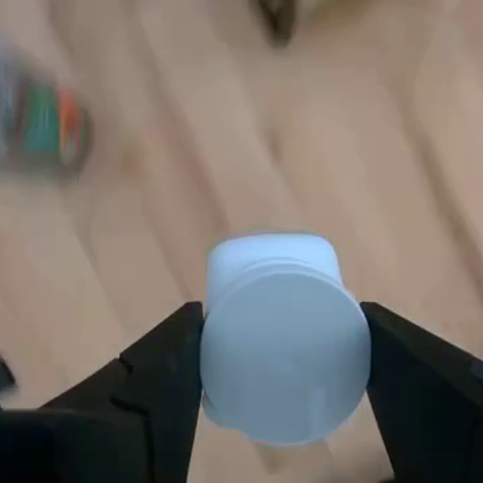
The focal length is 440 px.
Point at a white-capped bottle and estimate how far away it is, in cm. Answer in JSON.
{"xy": [286, 352], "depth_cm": 9.2}
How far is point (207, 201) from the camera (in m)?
0.284
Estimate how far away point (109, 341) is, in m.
0.293
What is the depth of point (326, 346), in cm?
9.2
